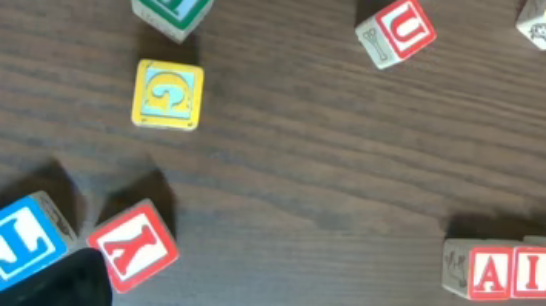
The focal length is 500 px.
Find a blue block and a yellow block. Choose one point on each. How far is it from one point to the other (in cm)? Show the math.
Blue block: at (14, 243), depth ≈ 20.9 cm
Yellow block: at (168, 88), depth ≈ 23.6 cm
Offset in the image plane ≈ 8.7 cm
Depth offset = 23.6 − 20.9 = 2.7 cm
Total distance = √(offset in the image plane² + depth offset²) = √(8.7² + 2.7²) = 9.1 cm
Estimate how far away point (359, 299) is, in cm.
29.1
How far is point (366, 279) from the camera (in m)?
0.294
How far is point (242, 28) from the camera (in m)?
0.282
